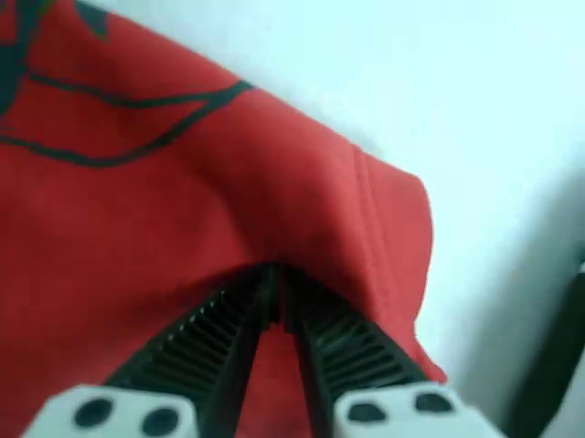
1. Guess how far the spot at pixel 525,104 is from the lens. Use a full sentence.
The distance between the lens and the spot at pixel 525,104 is 14.2 centimeters.
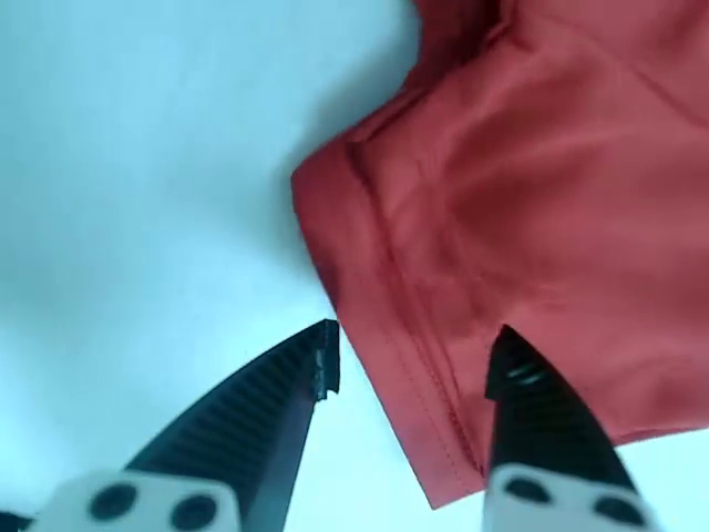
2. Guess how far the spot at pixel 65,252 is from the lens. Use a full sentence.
The distance between the lens and the spot at pixel 65,252 is 12.9 centimeters.
